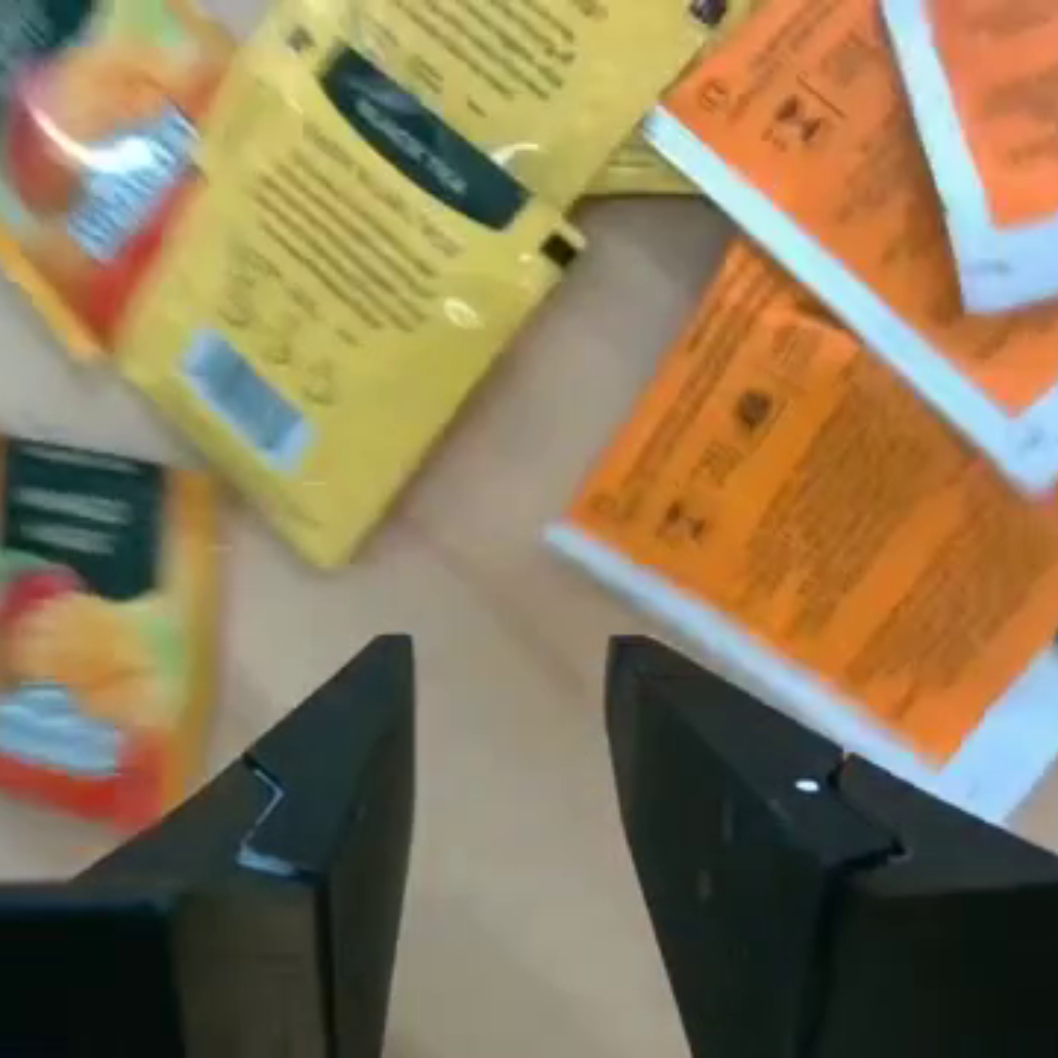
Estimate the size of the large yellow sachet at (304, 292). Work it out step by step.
Actual size ≈ 7.1 cm
Edges: (191, 432), (442, 125)
Apparent size = sqrt((442 - 191)^2 + (432 - 125)^2) = 397 px
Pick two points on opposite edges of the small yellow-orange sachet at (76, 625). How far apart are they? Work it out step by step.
Actual size ≈ 7.4 cm
Edges: (55, 810), (97, 454)
Apparent size = sqrt((97 - 55)^2 + (810 - 454)^2) = 358 px
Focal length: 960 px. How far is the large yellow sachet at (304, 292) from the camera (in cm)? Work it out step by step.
Depth = focal length * actual size / apparent size = 960 * 7.1 / 397 = 17.2 cm
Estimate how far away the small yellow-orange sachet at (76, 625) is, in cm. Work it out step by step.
Depth = focal length * actual size / apparent size = 960 * 7.4 / 358 = 19.8 cm
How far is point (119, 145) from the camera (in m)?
0.18
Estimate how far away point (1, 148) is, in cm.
19.5
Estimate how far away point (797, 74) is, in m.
0.14
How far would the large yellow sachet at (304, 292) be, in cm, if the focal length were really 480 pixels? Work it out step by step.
Depth = focal length * actual size / apparent size = 480 * 7.1 / 397 = 8.6 cm
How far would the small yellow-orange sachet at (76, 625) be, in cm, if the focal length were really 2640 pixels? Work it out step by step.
Depth = focal length * actual size / apparent size = 2640 * 7.4 / 358 = 54.6 cm
